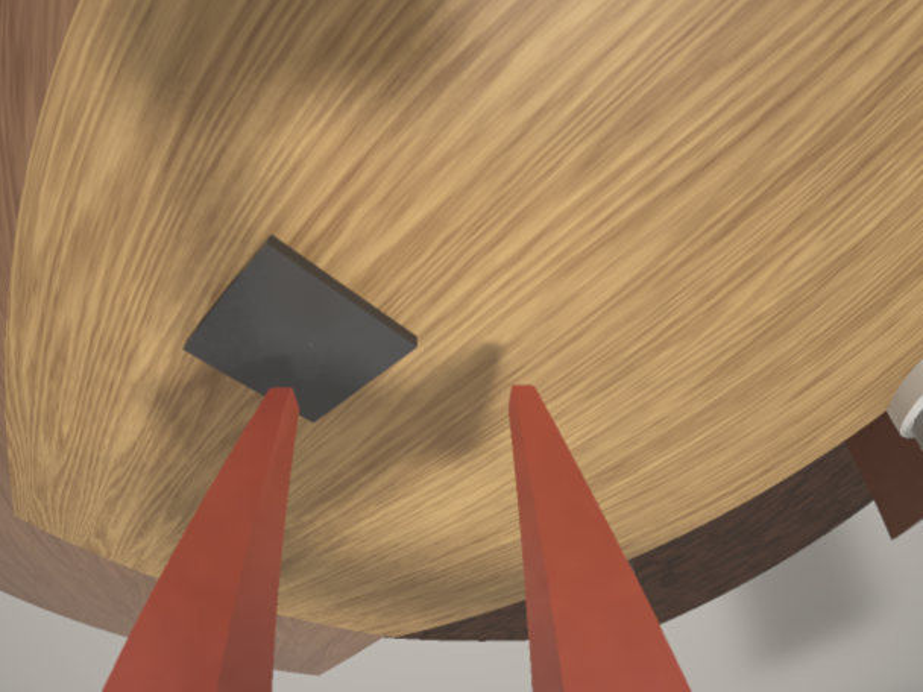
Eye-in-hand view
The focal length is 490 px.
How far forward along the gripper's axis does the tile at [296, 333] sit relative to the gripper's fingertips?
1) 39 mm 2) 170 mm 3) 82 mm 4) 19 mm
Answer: 4)
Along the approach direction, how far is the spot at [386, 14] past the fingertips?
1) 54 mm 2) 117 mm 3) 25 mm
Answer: 3)
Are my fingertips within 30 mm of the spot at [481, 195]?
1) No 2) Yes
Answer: 1)
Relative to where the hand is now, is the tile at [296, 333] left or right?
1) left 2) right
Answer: 1)
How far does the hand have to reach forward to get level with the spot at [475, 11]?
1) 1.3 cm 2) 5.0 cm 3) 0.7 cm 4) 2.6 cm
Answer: 4)
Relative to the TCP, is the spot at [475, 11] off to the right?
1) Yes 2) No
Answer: 1)
